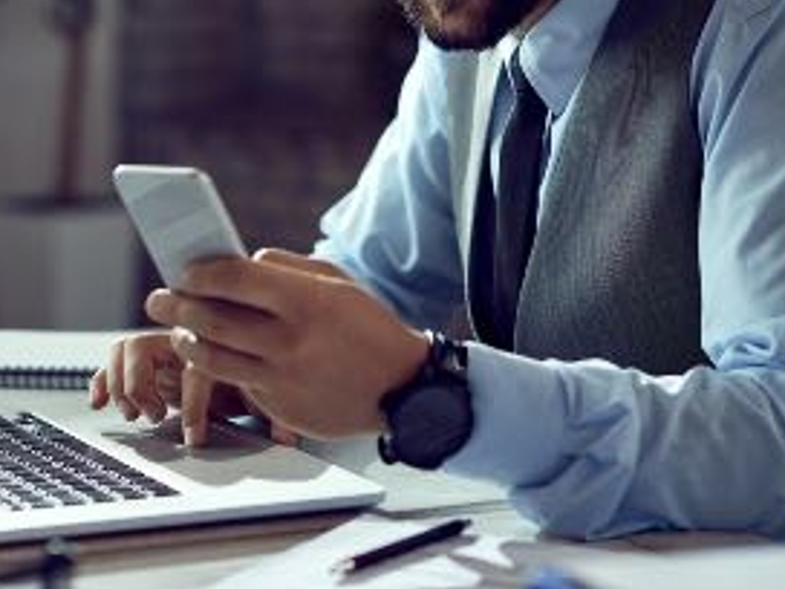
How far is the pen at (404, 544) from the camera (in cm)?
123.0
